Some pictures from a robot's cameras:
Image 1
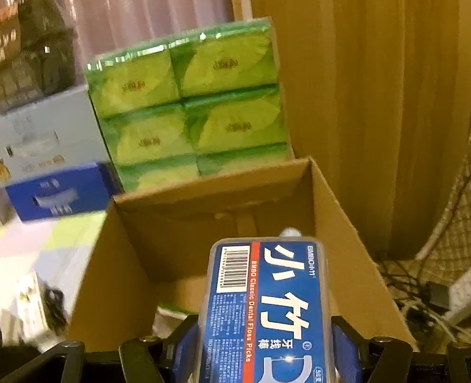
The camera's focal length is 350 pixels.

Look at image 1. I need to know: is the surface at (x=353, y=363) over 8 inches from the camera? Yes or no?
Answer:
no
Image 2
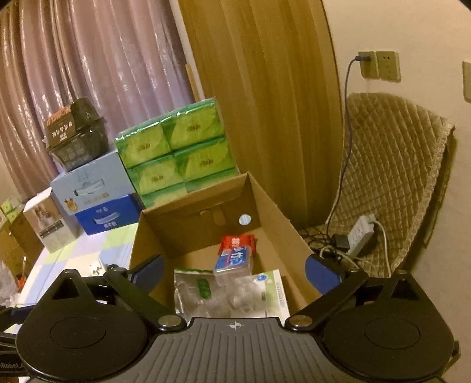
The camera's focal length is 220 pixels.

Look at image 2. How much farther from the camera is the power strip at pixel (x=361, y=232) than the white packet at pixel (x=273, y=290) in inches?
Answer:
13.4 inches
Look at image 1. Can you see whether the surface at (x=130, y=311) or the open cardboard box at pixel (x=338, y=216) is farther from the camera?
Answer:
the surface at (x=130, y=311)
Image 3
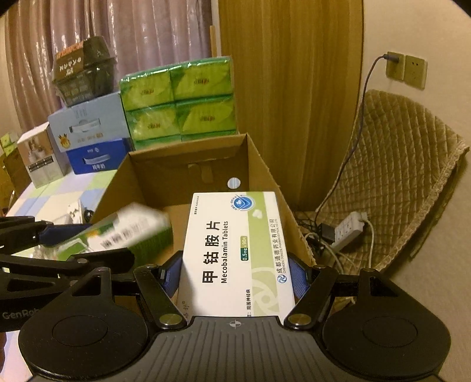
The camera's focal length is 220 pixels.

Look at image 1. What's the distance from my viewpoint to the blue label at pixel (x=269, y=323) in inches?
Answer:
4.7 inches
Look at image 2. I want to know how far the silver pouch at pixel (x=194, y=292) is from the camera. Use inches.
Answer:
12.0 inches
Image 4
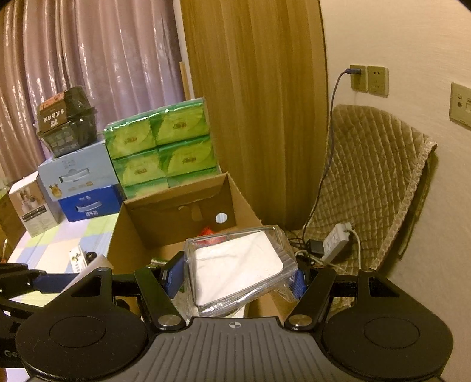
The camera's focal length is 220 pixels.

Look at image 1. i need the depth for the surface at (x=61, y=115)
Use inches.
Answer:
19.6 inches
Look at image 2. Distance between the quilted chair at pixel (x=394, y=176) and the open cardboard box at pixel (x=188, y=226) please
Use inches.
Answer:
21.9 inches
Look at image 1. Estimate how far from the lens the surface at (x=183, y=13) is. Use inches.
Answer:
51.8 inches
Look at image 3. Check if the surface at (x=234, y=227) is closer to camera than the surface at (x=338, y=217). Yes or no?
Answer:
yes
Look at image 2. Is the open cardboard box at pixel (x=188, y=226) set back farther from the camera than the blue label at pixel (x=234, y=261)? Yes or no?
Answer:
yes
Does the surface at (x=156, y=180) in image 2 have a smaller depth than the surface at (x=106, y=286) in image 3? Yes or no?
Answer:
no
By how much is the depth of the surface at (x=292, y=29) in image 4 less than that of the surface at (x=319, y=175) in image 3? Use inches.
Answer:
10.6 inches
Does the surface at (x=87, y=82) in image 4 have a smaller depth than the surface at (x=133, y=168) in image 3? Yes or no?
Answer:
no
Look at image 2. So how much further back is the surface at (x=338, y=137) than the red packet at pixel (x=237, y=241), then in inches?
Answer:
16.5 inches
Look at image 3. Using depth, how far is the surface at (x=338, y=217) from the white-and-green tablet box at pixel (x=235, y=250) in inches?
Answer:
29.0 inches
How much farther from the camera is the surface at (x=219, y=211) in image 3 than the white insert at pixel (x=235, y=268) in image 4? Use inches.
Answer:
1.4 inches
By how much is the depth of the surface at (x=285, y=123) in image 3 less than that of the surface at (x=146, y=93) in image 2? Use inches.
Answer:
23.5 inches
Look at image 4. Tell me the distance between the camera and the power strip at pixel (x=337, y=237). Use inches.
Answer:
26.0 inches
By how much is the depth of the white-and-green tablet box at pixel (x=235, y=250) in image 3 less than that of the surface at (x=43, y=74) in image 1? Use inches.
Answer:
13.7 inches
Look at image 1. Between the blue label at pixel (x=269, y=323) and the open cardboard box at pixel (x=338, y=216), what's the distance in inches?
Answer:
7.0 inches
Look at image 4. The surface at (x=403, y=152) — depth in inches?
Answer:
16.7 inches
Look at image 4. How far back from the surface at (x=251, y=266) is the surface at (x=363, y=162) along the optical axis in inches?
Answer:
18.7 inches
